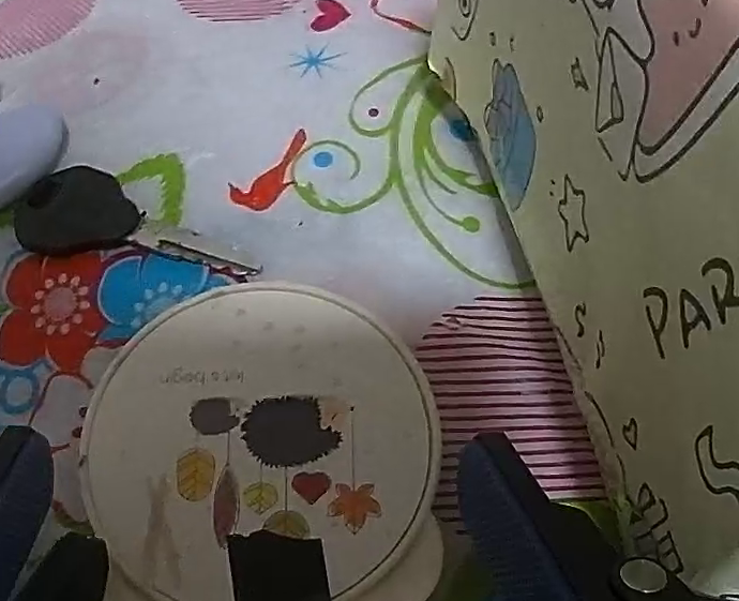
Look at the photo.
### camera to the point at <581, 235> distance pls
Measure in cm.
11.7 centimeters

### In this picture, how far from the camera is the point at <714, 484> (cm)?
7.9 centimeters

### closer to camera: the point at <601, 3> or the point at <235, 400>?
the point at <601, 3>

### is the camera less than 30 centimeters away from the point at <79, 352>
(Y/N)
Y

